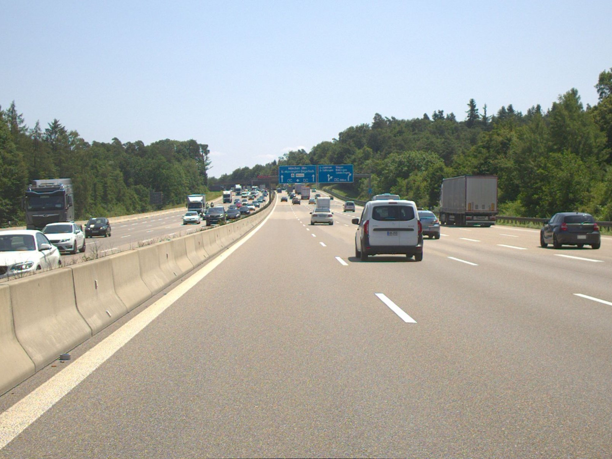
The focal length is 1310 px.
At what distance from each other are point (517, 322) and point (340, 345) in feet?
13.2

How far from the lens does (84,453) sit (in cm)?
822

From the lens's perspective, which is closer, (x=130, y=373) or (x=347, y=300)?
(x=130, y=373)

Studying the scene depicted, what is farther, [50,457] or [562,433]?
[562,433]

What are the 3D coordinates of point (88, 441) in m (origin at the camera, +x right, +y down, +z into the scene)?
(-1.42, 1.37, 8.56)

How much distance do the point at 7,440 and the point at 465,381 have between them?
14.7ft

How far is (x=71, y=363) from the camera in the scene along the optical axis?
12.7 m

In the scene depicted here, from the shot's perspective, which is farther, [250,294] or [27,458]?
[250,294]

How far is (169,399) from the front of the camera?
1043 centimetres

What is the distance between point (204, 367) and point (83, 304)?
3.24 meters

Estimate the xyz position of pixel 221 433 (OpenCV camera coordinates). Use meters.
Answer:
(-0.57, 1.38, 8.90)

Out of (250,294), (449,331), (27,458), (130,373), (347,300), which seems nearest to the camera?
(27,458)

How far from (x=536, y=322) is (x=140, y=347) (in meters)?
6.00

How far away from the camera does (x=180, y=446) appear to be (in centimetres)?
837

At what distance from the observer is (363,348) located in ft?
46.8

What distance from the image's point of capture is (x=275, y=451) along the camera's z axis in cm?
824

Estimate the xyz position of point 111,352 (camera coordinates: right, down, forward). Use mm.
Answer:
(-2034, 1282, 13720)

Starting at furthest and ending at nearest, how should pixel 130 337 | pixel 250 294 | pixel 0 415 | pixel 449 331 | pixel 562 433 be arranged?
pixel 250 294, pixel 449 331, pixel 130 337, pixel 0 415, pixel 562 433

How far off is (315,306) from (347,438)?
37.6 ft

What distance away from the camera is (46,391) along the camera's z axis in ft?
35.5

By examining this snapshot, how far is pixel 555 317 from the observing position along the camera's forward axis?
18.6 metres

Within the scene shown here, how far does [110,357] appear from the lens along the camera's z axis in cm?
1338

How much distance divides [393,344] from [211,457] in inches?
278
